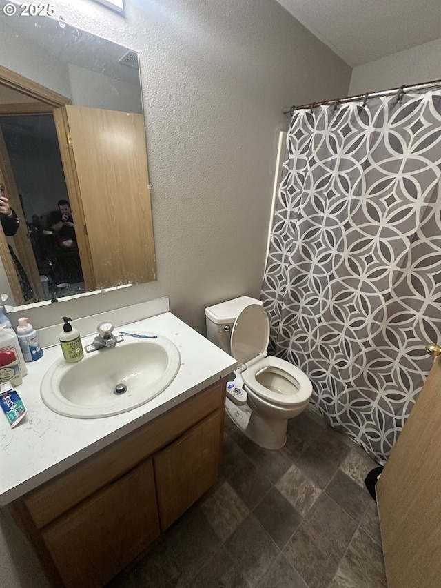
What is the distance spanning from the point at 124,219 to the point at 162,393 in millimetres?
736

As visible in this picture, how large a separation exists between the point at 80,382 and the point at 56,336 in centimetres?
23

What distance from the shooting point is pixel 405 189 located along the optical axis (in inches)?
44.3

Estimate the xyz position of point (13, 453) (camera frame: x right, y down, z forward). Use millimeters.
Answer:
(-509, 392, 604)

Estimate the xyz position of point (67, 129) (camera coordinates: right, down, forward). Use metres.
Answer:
(-0.54, -0.58, 0.86)

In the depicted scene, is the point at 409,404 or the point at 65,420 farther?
the point at 409,404

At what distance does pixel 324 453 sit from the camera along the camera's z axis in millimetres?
1463

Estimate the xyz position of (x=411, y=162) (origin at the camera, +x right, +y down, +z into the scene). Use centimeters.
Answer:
(85, -59, 109)

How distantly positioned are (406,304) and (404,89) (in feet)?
3.13

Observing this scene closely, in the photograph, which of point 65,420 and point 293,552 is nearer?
point 65,420

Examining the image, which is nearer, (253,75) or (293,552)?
(293,552)

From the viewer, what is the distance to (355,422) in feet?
4.97

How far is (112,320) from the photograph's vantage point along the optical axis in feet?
3.71

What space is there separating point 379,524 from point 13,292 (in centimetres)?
185

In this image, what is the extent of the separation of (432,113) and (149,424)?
1616mm

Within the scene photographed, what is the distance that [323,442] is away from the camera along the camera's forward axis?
152 cm

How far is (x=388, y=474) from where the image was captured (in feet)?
3.73

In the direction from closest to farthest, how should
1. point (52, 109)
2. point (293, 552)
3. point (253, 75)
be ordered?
point (52, 109), point (293, 552), point (253, 75)

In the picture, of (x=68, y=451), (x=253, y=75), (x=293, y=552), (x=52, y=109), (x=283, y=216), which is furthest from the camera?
(x=283, y=216)

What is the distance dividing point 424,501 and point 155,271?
1360 millimetres

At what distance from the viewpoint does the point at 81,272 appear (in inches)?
39.6

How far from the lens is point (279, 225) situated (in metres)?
1.64

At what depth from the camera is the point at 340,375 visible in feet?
4.99
